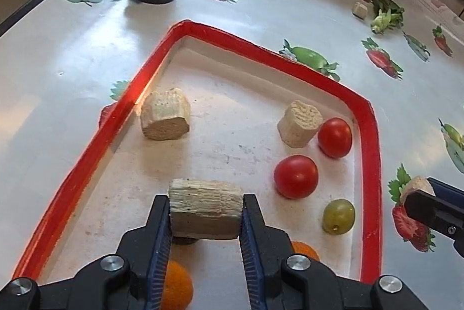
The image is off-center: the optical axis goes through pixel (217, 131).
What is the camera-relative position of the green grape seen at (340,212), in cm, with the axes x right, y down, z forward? 9.7, 6.3, 19.8
